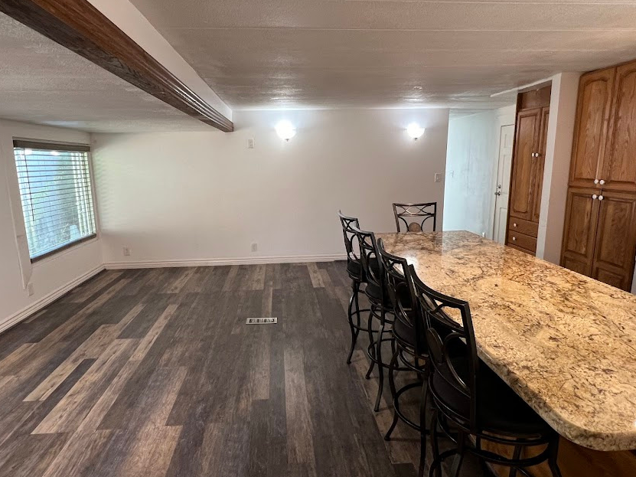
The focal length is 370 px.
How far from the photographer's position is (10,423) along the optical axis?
2.21 meters

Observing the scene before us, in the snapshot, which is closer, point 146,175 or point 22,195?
point 22,195

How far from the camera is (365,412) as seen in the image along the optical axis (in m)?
2.31

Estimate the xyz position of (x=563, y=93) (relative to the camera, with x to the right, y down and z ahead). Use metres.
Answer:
(2.06, -1.22, 3.12)

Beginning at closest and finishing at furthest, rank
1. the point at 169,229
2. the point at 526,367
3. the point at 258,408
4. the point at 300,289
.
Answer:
the point at 526,367 → the point at 258,408 → the point at 300,289 → the point at 169,229

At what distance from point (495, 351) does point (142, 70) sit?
73.2 inches

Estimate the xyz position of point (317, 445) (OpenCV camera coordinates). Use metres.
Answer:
(-0.01, 1.14, 2.06)

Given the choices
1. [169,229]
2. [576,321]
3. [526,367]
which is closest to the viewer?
[526,367]

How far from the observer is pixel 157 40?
1906 mm

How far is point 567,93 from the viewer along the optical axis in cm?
312

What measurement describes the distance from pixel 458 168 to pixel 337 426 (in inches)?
227

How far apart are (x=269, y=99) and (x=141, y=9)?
259cm

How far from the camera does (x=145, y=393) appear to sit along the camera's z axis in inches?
98.3

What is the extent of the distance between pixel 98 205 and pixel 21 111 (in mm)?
2365

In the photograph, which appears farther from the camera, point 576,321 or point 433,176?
point 433,176

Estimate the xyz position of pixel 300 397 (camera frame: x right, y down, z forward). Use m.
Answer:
(-0.12, 1.05, 2.46)

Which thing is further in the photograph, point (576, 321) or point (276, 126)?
point (276, 126)

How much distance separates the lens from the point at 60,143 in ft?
14.1

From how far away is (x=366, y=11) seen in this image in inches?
67.0

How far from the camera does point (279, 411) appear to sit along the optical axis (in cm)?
233

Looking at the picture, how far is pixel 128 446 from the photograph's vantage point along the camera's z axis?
2.05 meters

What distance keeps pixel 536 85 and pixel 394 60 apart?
1807 mm

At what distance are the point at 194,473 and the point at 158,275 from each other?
3.61 m
